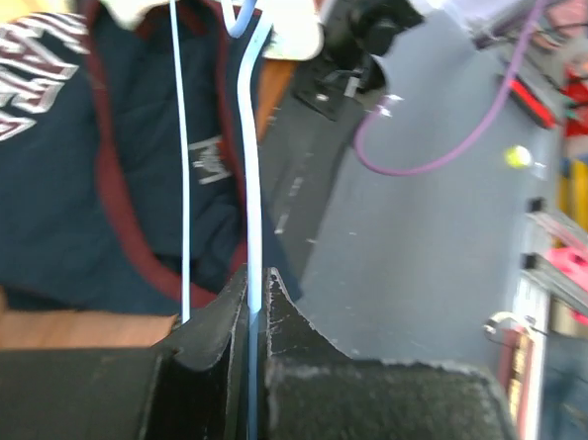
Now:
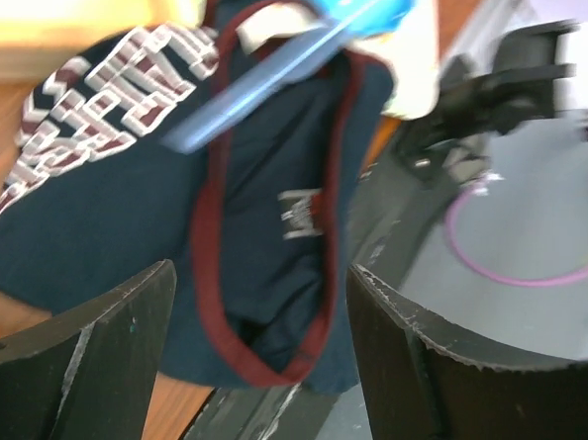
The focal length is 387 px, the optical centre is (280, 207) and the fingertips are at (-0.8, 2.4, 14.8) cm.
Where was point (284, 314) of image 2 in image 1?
[211, 247]
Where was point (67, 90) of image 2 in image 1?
out of view
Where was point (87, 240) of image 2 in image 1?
[3, 210]
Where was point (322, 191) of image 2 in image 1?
[222, 137]
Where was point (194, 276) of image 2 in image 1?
[112, 224]
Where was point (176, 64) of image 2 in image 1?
[54, 49]
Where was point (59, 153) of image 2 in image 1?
out of view
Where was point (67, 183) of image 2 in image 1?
out of view
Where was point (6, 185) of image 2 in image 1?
out of view
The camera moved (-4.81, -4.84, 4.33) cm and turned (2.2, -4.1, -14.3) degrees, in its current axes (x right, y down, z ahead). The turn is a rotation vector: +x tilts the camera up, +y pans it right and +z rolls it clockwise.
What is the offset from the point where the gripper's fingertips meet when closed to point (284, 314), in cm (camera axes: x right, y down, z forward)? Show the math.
In image 1: (211, 247)
Lens distortion: small
Corrected for the turn = (211, 247) rotated by (-2.2, 4.1, 14.3) degrees = (229, 247)
Disparity in y = 247 - 314 = -67 px
Pixels from centre = 247 - 207 = 40 px
Depth = (focal length * move down - pixels from centre * move ahead) / disparity = (387 * (-4.84) - 40 * 4.33) / (-67) = (-1873.08 - 173.2) / (-67) = -2046.28 / (-67) = 30.5 cm
Right of the camera = (x - centre x) * depth / focal length = (284 - 280) * 30.5 / 387 = 0.3 cm
Down from the camera = (y - centre y) * depth / focal length = (314 - 207) * 30.5 / 387 = 8.4 cm
Offset = (right, down, depth) - fingertips = (0.3, 8.4, 30.5) - (-0.8, 2.4, 14.8) = (1.1, 6.0, 15.7) cm
Between the fingers? no
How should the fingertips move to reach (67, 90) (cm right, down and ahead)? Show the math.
In image 1: out of view, so can't triangulate
Depth: about 24.8 cm
Right of the camera: about -13.8 cm
Down from the camera: about -7.6 cm
Offset = (right, down, depth) - fingertips = (-13.8, -7.6, 24.8) - (-0.8, 2.4, 14.8) = (-13.0, -10.0, 10.0) cm
Between the fingers? no
